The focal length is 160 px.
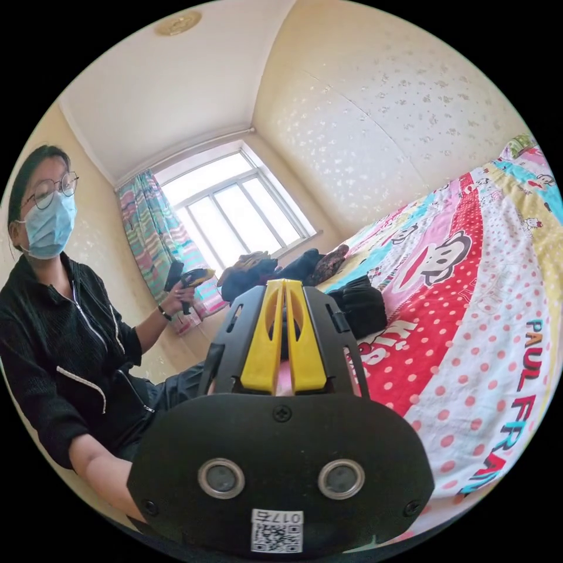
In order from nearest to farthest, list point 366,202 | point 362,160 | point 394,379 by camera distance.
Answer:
1. point 394,379
2. point 362,160
3. point 366,202

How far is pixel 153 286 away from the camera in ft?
5.347

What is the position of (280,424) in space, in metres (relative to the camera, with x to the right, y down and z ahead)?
(0.000, 0.043, 0.041)

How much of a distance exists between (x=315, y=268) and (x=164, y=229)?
1.925 m

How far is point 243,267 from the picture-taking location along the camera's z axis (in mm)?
920

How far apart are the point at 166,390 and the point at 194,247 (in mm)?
1720

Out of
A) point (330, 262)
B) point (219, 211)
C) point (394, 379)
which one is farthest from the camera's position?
point (219, 211)

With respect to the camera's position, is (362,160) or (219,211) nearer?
(362,160)

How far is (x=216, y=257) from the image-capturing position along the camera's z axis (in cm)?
214.0

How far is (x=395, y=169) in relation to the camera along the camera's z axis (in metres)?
1.133

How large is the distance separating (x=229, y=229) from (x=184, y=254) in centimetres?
77.7

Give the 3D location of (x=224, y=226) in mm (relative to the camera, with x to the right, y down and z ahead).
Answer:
(-828, -870, 2231)

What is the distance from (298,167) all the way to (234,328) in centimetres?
278.7

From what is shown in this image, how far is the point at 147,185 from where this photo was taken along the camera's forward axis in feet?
5.233

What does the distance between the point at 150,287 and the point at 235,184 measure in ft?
6.656

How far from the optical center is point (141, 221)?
5.146 ft

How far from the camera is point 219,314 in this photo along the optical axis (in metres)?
1.882

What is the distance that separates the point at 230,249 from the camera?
2.215 m

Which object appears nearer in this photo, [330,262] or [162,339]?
[330,262]

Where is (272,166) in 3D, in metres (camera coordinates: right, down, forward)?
(-0.137, -1.929, 2.253)

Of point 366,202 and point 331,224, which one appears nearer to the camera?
point 366,202

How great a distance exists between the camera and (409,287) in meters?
0.279

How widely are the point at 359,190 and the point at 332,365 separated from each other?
7.164ft
